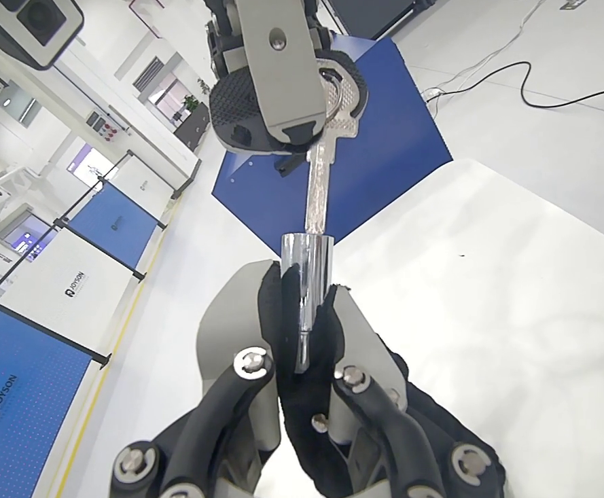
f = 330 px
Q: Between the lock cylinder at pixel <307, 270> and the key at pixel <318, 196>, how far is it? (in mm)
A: 31 mm
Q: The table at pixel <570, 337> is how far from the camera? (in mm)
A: 278 mm
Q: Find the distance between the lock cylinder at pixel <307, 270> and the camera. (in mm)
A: 112 mm
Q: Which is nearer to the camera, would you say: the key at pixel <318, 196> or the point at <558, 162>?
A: the key at pixel <318, 196>
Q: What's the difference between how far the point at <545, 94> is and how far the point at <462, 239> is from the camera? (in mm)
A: 1054 mm
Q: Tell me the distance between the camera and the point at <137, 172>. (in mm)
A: 6029 mm
